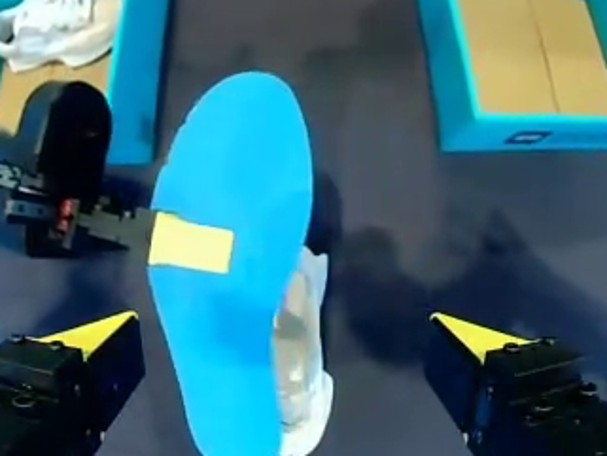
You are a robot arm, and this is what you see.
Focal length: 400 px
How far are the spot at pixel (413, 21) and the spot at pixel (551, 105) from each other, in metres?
0.26 m

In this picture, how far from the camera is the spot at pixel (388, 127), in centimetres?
53 cm

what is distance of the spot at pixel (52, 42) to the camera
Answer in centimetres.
49 cm

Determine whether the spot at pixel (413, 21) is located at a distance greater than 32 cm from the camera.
Yes

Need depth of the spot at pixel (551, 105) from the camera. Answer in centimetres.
52 cm

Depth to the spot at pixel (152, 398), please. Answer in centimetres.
52 cm

